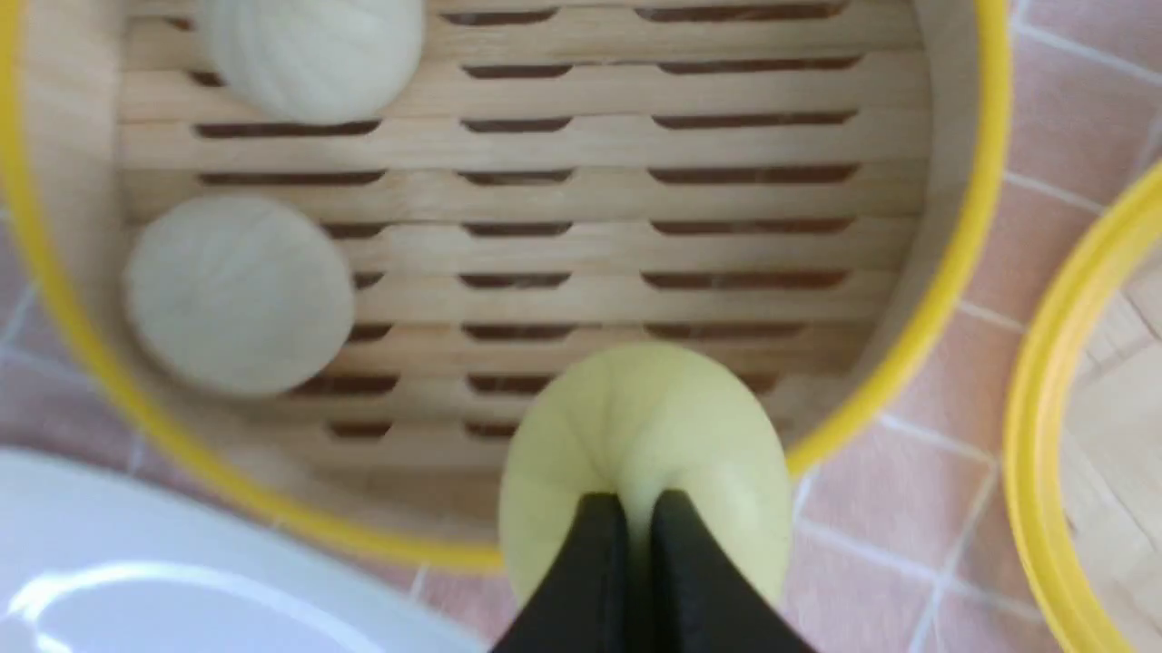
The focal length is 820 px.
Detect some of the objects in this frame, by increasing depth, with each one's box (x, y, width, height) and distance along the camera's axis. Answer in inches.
- white dumpling: [499, 344, 293, 260]; 4.5 in
- white dumpling: [197, 0, 227, 124]; 8.1 in
- white dumpling: [123, 196, 232, 201]; 8.3 in
- bamboo steamer basket: [0, 0, 1009, 570]; 8.5 in
- yellow rimmed basket: [1004, 167, 158, 486]; 9.0 in
- bamboo steamer basket: [1004, 165, 158, 488]; 9.2 in
- white plate: [0, 450, 486, 203]; 10.4 in

